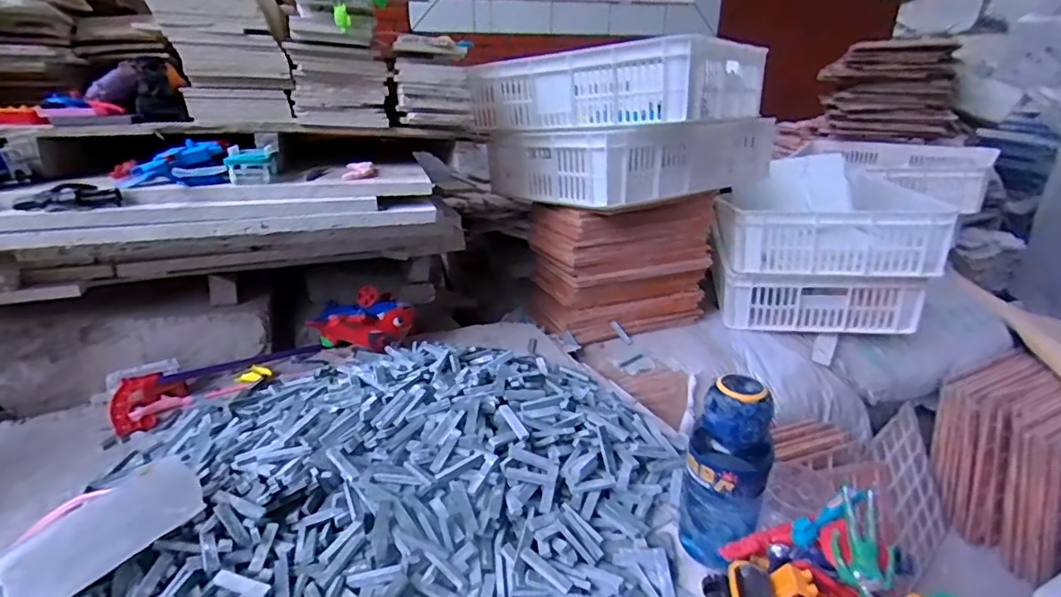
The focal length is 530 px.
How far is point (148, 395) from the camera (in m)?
0.899
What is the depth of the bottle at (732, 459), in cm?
61.7
